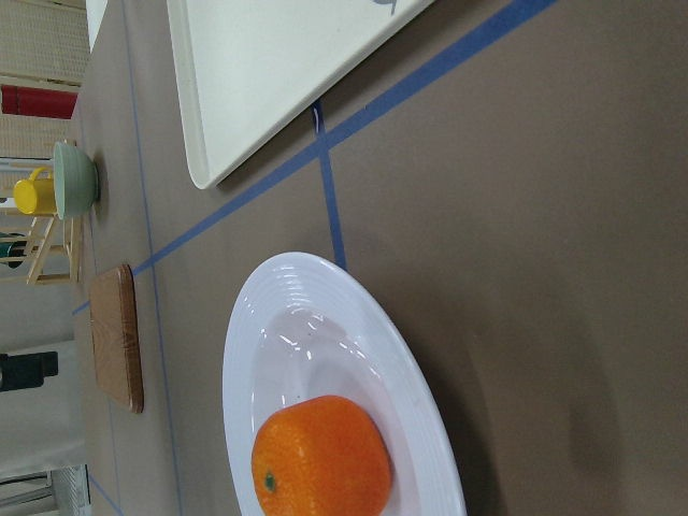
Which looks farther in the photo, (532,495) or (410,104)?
(410,104)

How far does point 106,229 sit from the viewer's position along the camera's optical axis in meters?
0.823

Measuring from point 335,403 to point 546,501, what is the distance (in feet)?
0.354

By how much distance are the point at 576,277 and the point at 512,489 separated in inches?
3.58

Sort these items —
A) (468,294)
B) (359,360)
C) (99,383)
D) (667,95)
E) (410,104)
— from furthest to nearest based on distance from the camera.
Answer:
(99,383)
(359,360)
(410,104)
(468,294)
(667,95)

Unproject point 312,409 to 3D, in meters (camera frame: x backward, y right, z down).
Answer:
(-0.251, -0.017, 0.077)

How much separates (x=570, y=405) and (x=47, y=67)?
2.139 meters

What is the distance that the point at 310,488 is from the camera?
0.218 metres

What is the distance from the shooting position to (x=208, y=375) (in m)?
0.480

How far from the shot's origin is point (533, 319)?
0.185m

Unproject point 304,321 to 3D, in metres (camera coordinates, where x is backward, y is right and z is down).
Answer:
(-0.284, -0.023, 0.037)

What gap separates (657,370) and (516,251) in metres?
0.061

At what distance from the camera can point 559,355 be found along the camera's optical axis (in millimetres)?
178

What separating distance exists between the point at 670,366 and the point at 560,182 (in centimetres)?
6.8

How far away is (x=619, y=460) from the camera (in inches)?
6.41

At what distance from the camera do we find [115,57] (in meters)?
0.693

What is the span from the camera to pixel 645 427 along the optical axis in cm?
15.6

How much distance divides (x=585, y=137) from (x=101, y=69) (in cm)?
80.0

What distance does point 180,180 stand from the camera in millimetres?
505

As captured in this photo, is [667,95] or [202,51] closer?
[667,95]

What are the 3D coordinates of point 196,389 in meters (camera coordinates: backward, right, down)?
(-0.510, -0.153, 0.137)

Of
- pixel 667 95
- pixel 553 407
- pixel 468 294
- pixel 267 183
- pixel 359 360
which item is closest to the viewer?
pixel 667 95

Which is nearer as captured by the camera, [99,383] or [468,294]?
[468,294]
